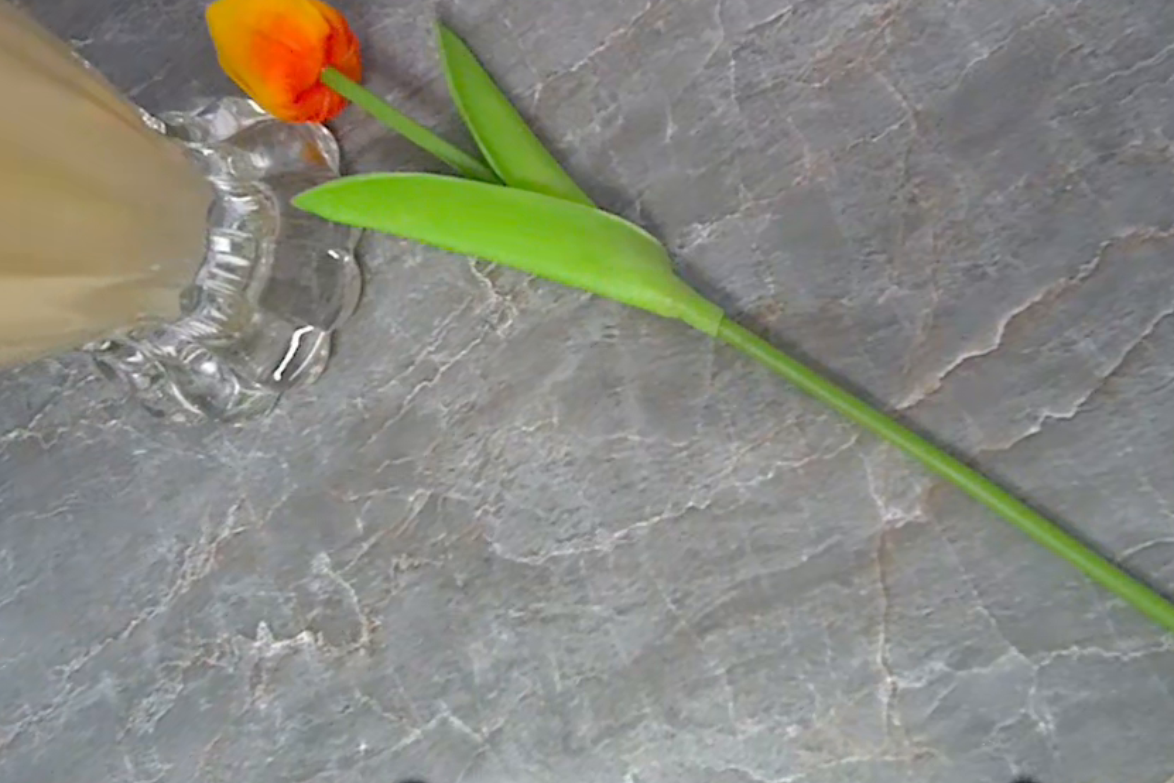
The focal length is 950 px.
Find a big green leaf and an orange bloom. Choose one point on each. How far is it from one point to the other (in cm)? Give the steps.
Big green leaf: pixel (561, 240), depth ≈ 23.8 cm
Orange bloom: pixel (279, 34), depth ≈ 25.3 cm
Gap across the image ≈ 9.3 cm
Depth gap = 25.3 - 23.8 = 1.5 cm
Total distance = sqrt(gap across the image^2 + depth gap^2) = sqrt(9.3^2 + 1.5^2) = 9.4 cm
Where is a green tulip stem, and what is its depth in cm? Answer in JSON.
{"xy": [805, 376], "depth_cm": 23.1}
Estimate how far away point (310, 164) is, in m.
0.271
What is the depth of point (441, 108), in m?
0.271
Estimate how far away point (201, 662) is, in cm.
26.8
